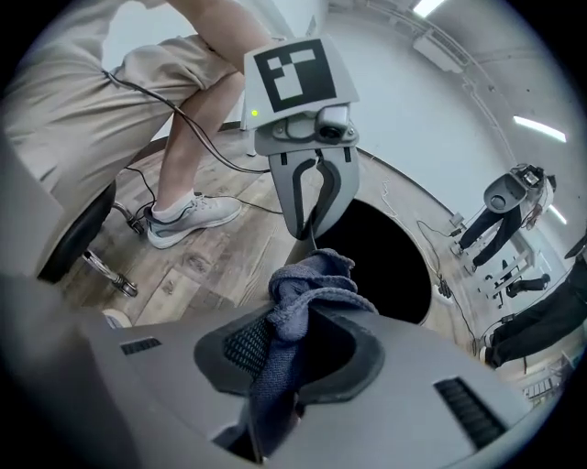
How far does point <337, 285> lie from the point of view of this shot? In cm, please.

It's about 9.8 centimetres away.

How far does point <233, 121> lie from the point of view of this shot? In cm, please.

It's about 126.5 centimetres away.

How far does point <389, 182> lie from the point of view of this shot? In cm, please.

It's about 155.9 centimetres away.

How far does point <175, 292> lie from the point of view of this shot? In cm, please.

It's about 25.9 centimetres away.

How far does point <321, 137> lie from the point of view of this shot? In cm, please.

It's about 11.1 centimetres away.

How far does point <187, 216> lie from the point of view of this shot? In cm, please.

It's about 30.7 centimetres away.

